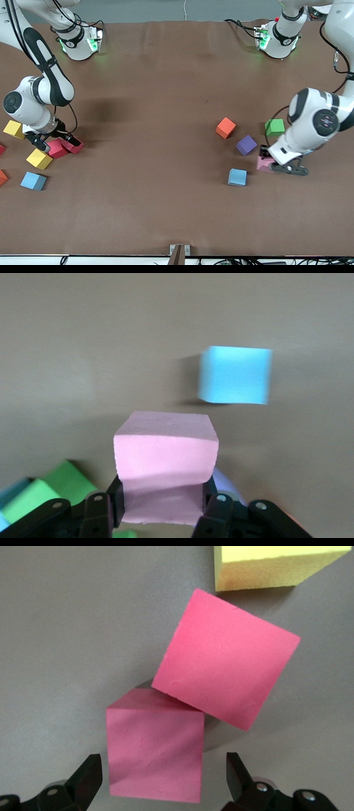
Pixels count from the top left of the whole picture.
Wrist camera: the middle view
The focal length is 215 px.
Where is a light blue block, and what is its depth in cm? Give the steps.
Location: (235, 375)
Endpoints: (233, 403), (236, 347)
Apparent span = √((236 - 233)² + (403 - 347)²) = 56 px
True span ≈ 6.0 cm
Depth = focal length × true span / apparent span = 215 × 6.0 / 56 = 23.0 cm
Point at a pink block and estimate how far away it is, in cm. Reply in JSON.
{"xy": [166, 445], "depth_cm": 12.6}
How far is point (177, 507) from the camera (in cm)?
13.7
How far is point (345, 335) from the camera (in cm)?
29.2
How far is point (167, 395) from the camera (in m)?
0.29
